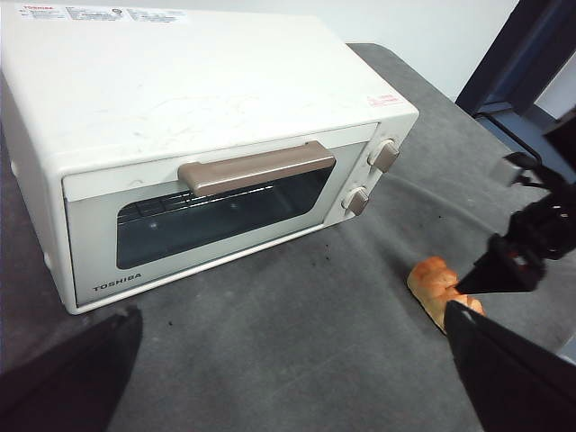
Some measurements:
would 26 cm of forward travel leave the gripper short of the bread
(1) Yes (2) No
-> (1) Yes
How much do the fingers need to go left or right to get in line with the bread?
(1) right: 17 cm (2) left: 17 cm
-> (1) right: 17 cm
